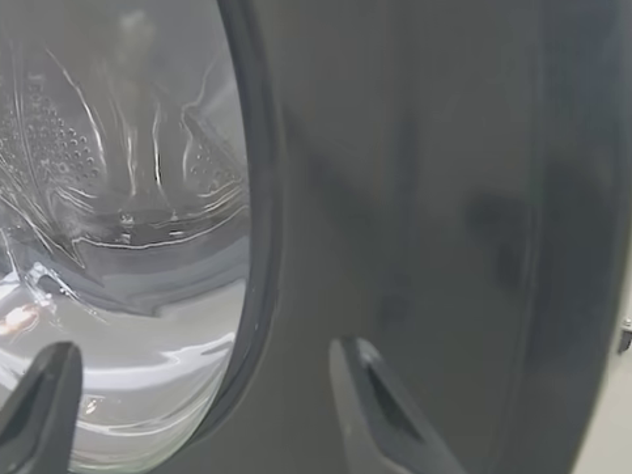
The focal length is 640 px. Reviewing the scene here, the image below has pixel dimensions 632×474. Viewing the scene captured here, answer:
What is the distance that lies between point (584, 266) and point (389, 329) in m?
0.04

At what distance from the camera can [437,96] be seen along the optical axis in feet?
0.40

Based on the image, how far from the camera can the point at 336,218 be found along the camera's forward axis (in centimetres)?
13.9

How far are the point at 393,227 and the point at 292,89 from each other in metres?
0.04

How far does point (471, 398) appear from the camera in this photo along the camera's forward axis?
0.430 ft

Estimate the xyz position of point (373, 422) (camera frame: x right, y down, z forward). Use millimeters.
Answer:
(7, 25, 88)

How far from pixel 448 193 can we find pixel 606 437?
3.240 feet

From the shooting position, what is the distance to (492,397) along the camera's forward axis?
5.08 inches

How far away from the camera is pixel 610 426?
102.0 centimetres

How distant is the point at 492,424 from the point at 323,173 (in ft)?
0.20

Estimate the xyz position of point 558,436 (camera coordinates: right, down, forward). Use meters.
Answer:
(0.045, 0.038, 0.129)

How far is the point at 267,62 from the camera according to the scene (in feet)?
0.46

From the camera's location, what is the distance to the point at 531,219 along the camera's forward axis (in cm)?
12.0

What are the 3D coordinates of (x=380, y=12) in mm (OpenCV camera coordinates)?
(11, -40, 123)

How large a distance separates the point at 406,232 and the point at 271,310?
0.04 metres

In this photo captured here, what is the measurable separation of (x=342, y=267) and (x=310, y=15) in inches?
2.02

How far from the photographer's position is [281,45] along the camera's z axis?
0.14 meters

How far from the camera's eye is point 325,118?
0.442 feet
